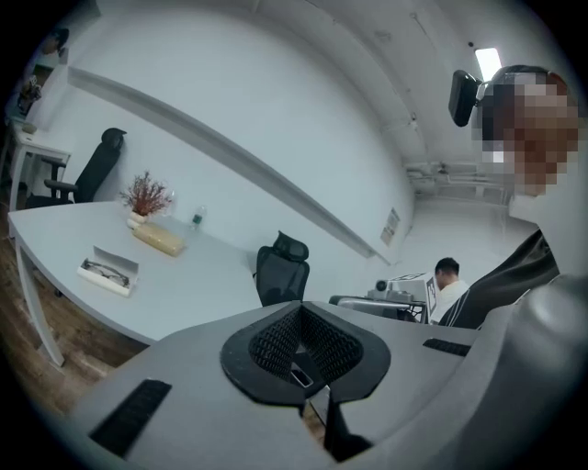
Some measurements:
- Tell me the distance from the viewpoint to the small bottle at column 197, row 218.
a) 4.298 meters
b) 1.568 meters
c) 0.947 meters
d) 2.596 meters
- c
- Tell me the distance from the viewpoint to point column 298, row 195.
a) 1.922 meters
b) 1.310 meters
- b
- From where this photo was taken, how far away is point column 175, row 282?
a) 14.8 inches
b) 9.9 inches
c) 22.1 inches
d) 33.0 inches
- a
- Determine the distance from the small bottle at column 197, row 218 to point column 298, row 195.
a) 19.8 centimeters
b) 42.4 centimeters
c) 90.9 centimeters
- c
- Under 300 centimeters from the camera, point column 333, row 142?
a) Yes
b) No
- a
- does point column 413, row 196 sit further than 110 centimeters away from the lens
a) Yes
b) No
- a
